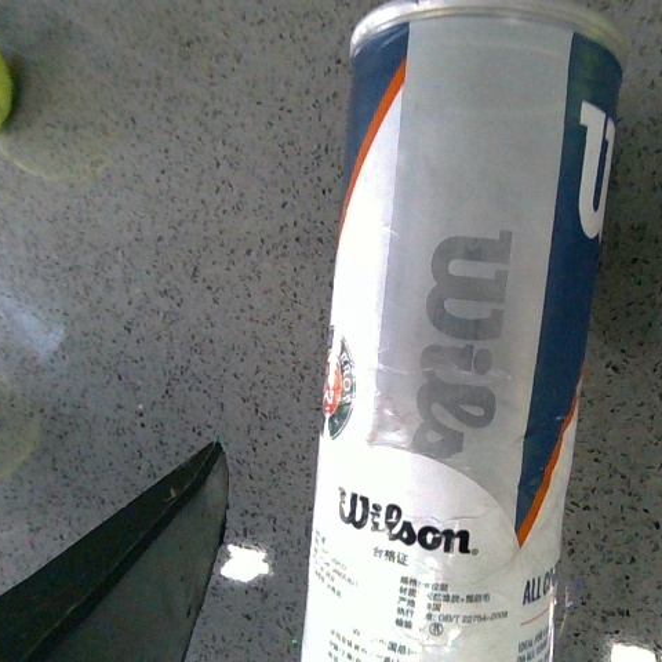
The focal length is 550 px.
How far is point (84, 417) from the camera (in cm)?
27.2
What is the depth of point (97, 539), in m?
0.072
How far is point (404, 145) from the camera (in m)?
0.120
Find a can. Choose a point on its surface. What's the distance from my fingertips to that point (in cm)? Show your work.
Where the fingertips would meet: at (443, 460), depth ≈ 10.0 cm
Can: at (461, 346), depth ≈ 11.9 cm
Ahead = object depth − fingertip depth = 11.9 − 10.0 = 1.9 cm
Right of the fingertips ≈ 0.5 cm
Down from the fingertips ≈ -2.0 cm
Distance = √(ahead² + right² + down²) = √(1.9² + 0.5² + (-2.0)²) = 2.8 cm
